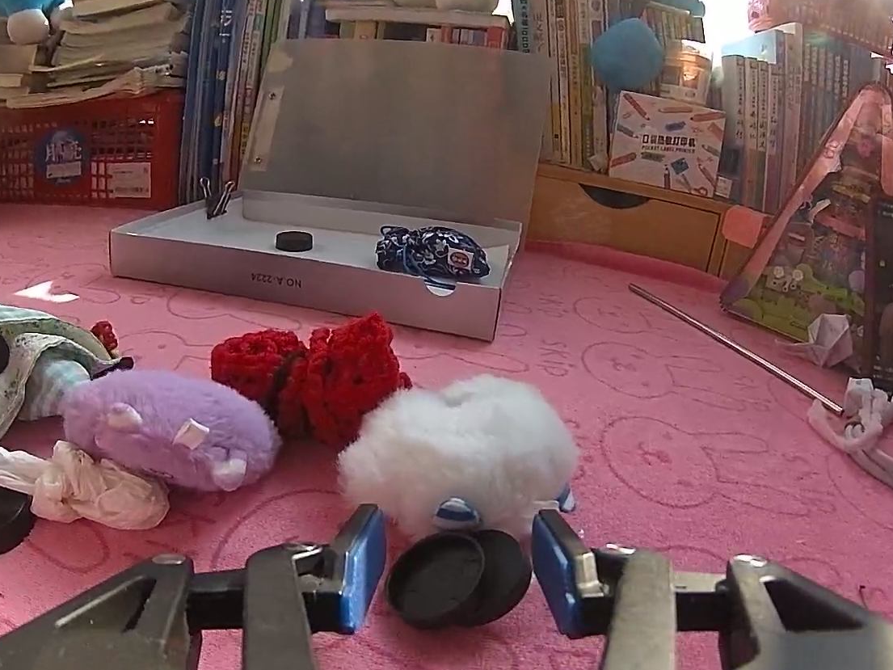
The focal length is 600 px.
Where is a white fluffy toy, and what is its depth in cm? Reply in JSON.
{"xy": [461, 447], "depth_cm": 19.5}
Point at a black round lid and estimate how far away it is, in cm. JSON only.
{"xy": [457, 579], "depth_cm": 17.2}
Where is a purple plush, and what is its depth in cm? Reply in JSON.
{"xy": [170, 431], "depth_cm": 16.9}
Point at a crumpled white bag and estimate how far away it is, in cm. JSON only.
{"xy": [81, 484], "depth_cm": 17.0}
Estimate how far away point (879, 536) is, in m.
0.23
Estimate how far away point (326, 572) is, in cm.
9.6
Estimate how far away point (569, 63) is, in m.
0.60
